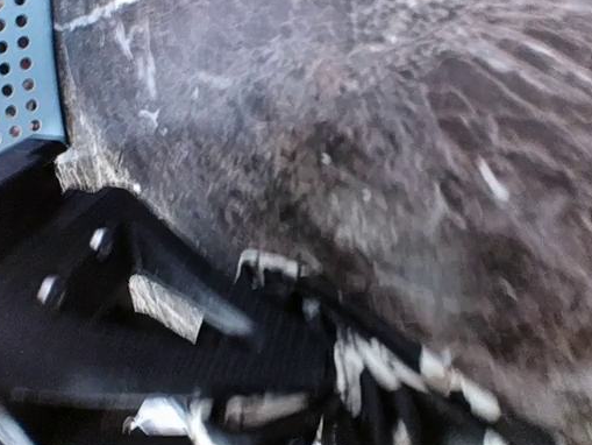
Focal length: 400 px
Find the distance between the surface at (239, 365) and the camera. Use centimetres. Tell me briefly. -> Close to 8.1 cm.
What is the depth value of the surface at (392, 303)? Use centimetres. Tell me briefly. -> I'd say 8.1 cm.
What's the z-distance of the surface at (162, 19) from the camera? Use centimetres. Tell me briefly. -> About 11.0 cm.
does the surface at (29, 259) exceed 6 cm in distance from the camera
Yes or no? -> yes
